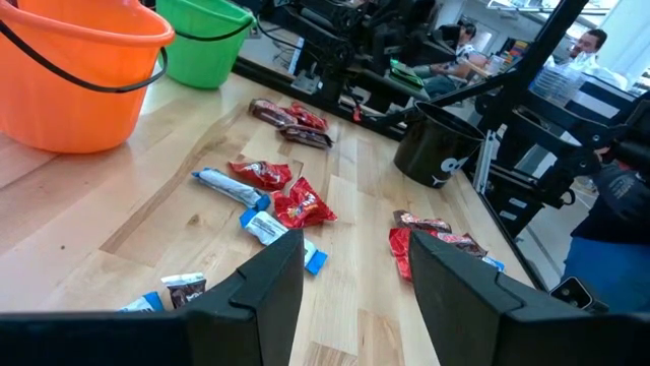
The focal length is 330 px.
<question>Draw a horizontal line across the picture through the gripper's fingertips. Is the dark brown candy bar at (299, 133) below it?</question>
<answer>no</answer>
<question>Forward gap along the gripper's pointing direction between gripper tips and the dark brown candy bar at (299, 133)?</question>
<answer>0.437 m</answer>
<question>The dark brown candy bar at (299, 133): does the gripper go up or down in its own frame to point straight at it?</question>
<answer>down</answer>
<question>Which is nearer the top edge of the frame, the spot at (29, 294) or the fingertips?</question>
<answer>the fingertips</answer>
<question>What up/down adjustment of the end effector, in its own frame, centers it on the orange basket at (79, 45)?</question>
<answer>0.071 m up</answer>
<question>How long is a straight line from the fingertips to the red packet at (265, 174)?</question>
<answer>0.304 m</answer>
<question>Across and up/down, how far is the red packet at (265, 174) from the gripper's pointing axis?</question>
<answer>0.087 m left, then 0.067 m down</answer>
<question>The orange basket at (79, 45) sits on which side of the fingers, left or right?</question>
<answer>left</answer>
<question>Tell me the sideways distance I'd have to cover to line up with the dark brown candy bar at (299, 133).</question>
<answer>0.059 m left</answer>
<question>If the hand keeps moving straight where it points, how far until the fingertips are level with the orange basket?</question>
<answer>0.167 m</answer>
